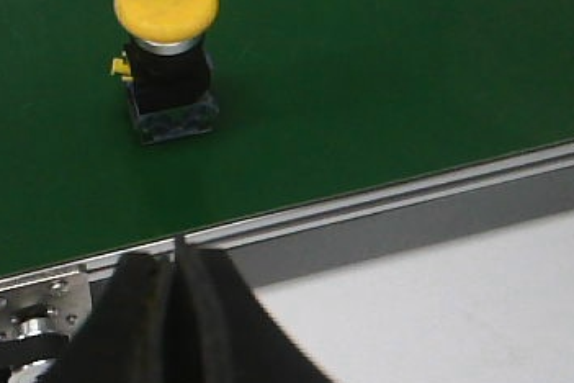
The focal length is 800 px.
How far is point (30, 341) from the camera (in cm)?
31.9
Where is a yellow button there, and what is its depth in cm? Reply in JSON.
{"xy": [164, 4], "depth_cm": 28.4}
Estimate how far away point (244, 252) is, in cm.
38.9
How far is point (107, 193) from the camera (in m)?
0.332
